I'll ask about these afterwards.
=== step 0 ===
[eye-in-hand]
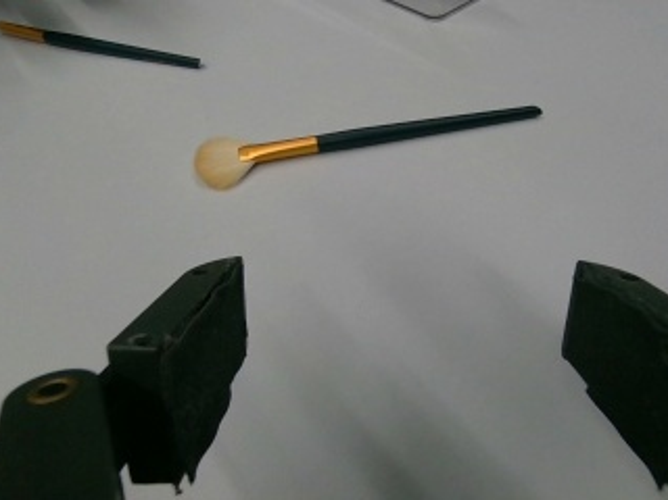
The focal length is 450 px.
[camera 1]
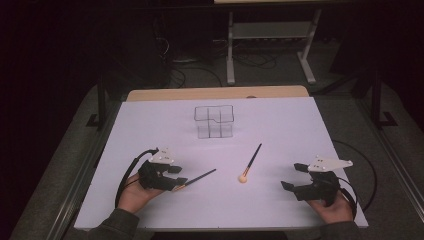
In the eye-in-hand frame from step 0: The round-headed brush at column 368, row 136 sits 0.210 metres from the camera.
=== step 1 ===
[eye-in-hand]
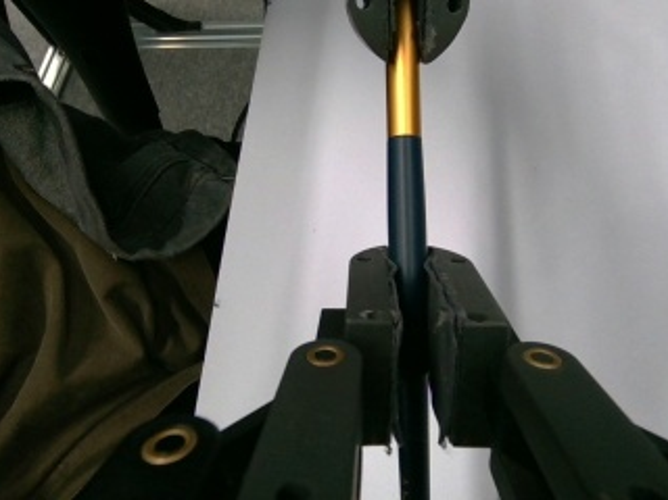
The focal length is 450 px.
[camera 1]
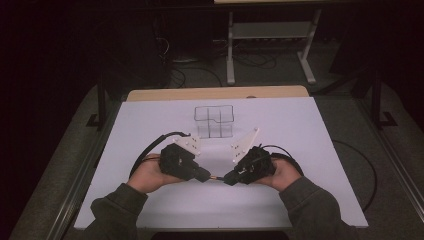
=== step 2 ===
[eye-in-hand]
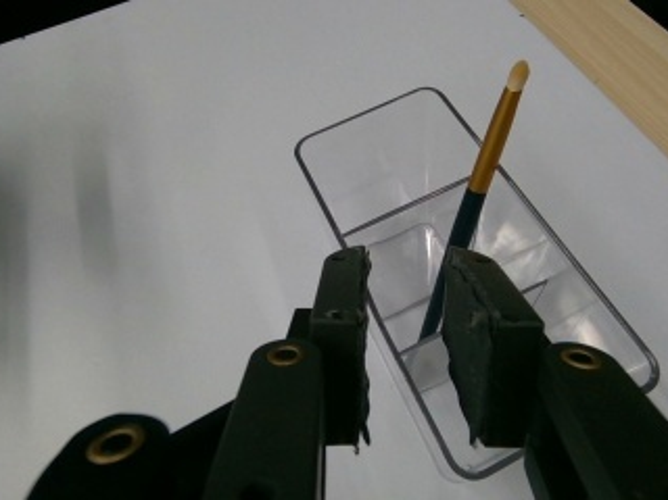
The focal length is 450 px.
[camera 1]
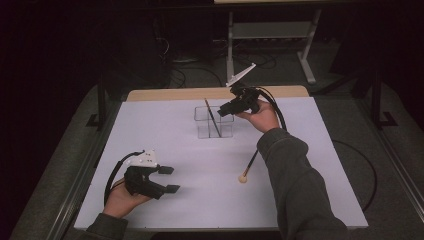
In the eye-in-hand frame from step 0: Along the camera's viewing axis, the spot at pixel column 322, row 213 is 0.189 metres out.
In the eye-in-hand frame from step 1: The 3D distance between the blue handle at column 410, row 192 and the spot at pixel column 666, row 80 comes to 0.229 metres.
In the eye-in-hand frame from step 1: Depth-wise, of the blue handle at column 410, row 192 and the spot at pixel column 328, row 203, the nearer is the blue handle at column 410, row 192.
